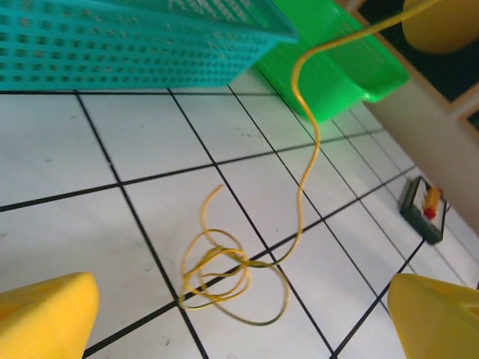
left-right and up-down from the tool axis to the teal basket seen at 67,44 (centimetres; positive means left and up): (12.1, 6.7)
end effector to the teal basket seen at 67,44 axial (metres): 0.156
